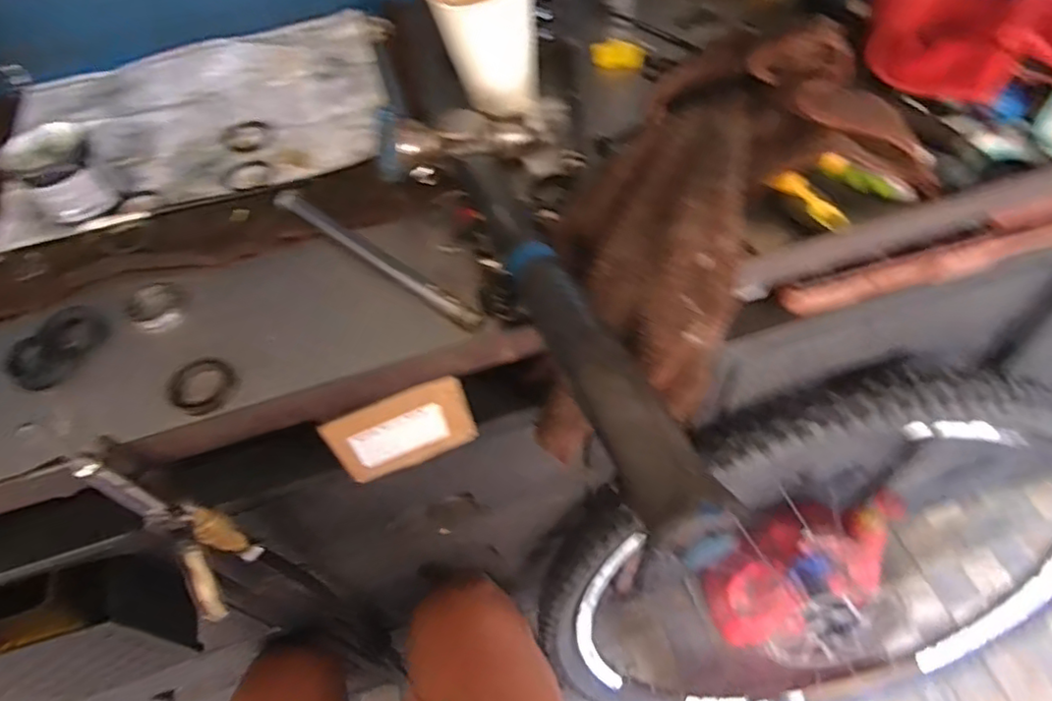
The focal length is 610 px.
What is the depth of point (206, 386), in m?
0.355
